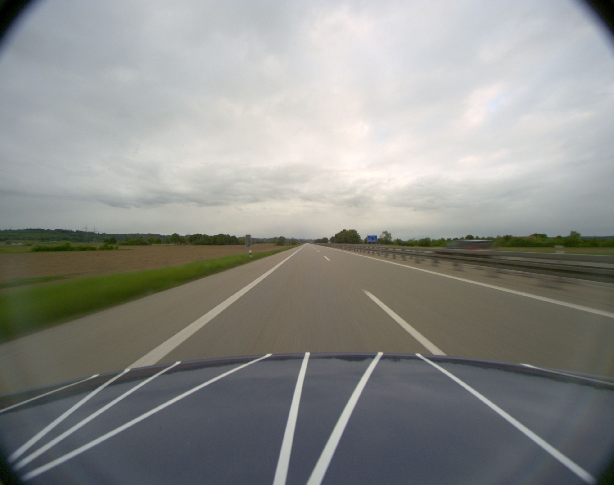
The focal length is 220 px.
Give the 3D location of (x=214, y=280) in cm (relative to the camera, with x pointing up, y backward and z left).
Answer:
(-171, -1026, 447)

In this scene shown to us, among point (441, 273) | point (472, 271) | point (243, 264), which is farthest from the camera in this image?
point (243, 264)

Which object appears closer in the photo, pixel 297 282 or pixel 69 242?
pixel 297 282

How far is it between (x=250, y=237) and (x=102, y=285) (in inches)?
704

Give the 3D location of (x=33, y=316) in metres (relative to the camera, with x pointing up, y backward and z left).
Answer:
(-1.52, -4.57, 5.83)

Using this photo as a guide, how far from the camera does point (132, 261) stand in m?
33.6

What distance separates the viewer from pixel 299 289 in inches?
307

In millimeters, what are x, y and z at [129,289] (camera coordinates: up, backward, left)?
(-1419, -6883, 5694)

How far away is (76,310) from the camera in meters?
5.22

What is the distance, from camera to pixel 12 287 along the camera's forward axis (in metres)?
14.4

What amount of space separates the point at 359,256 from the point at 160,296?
17.5m

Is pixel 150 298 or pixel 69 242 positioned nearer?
pixel 150 298

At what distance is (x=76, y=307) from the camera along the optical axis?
5251mm

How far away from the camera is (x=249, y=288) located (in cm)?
818

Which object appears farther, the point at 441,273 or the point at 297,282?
the point at 441,273

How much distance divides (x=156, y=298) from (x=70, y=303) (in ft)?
6.97

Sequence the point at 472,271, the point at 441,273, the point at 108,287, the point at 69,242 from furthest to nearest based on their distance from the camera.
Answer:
the point at 69,242 > the point at 472,271 > the point at 441,273 > the point at 108,287

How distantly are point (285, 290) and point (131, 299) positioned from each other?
4770mm

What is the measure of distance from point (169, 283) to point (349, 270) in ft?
28.2

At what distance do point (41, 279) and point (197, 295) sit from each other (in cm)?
1925

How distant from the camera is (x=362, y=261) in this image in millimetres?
16530

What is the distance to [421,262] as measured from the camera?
16.3 m

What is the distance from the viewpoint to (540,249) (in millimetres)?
12101
